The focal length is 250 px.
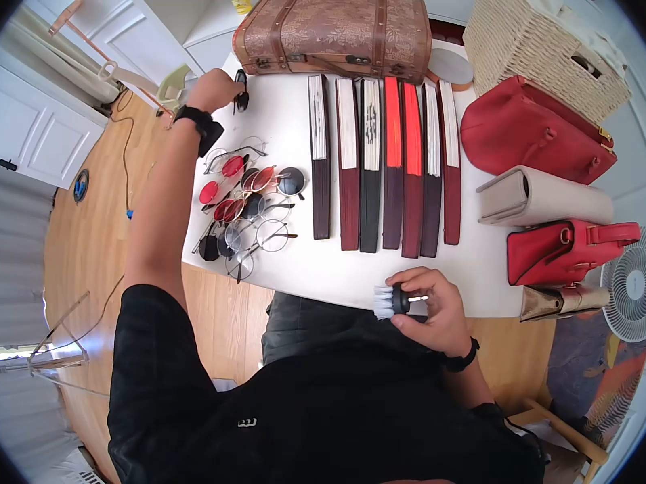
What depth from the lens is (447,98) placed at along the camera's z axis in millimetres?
369

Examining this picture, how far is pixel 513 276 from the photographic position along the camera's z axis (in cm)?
32.3

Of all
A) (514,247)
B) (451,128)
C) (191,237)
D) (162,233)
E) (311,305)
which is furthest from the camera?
(311,305)

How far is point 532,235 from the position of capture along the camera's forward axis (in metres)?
0.290

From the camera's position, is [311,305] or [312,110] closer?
[312,110]

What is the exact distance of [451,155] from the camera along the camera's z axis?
1.198 feet

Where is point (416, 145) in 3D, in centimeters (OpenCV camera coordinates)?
(15.7, -16.1, 37.3)

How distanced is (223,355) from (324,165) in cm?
110.9

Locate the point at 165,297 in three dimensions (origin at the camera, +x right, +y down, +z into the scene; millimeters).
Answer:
(-188, 68, 249)

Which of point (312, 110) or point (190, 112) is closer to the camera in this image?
point (190, 112)

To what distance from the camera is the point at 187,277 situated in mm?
1133

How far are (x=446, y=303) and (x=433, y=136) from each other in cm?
27.7

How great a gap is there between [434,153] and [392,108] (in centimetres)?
10.9

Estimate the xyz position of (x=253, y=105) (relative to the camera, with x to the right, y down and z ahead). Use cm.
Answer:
(-14.6, -28.7, 45.2)

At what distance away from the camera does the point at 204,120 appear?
12.55 inches

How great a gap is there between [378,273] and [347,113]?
27.9 cm

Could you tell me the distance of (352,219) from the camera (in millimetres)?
382

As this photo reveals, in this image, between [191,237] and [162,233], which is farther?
[191,237]

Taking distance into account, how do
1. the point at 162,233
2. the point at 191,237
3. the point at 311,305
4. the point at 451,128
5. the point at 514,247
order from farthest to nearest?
the point at 311,305
the point at 191,237
the point at 451,128
the point at 514,247
the point at 162,233

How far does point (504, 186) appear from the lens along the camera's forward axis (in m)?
0.264

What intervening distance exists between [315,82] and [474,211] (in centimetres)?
37.3

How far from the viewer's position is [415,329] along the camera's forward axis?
11.41 inches

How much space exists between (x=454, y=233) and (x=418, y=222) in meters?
0.065
